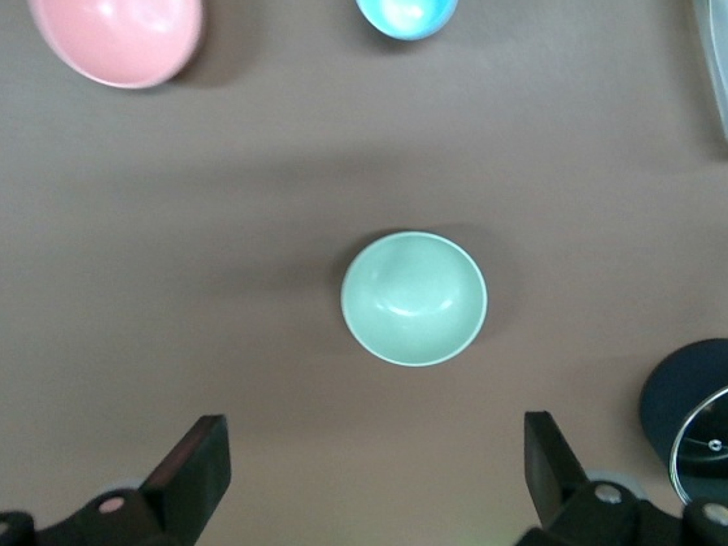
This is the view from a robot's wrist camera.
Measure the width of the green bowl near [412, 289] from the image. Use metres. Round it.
Approx. 0.14 metres
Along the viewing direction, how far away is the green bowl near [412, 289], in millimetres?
Approx. 519 millimetres
